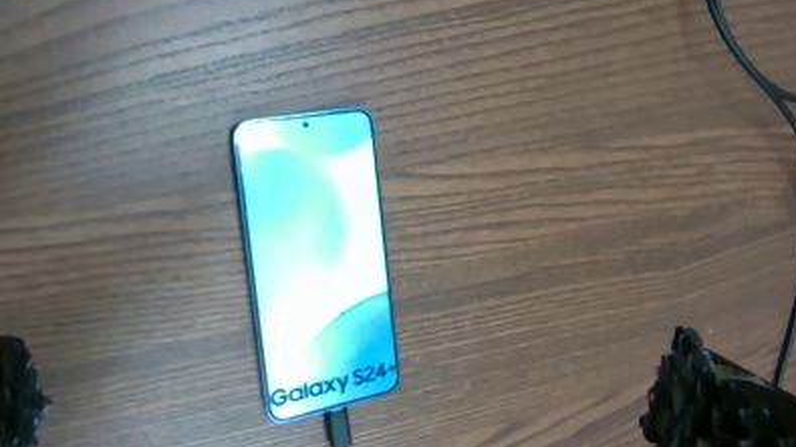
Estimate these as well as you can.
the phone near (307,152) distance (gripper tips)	24.6cm
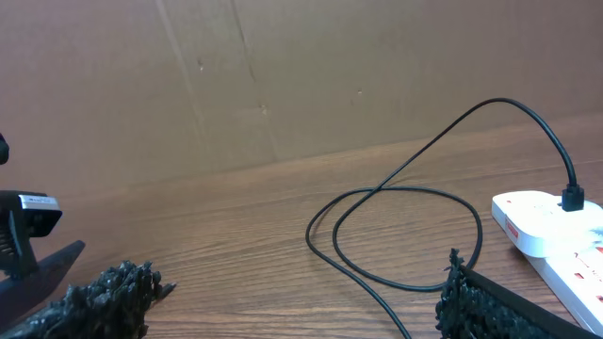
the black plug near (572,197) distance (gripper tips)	28.1cm
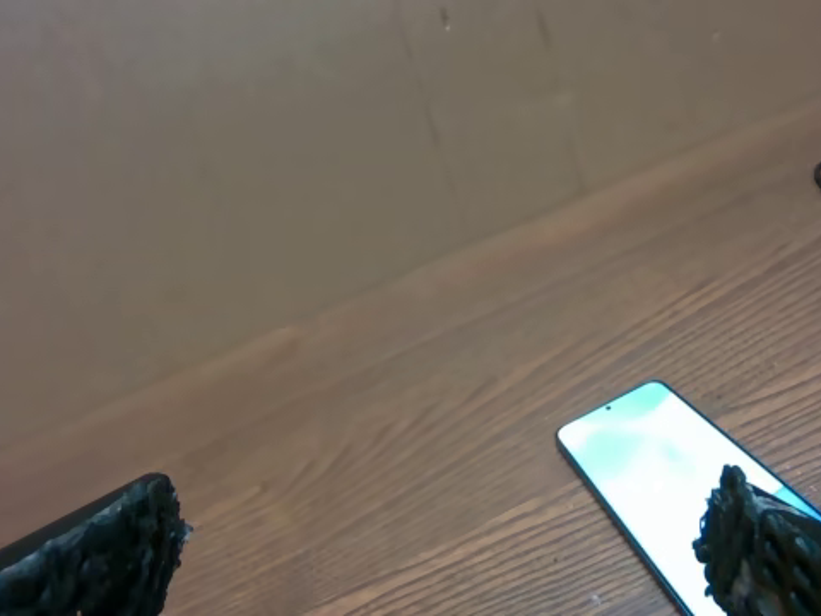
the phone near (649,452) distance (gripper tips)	23.1cm
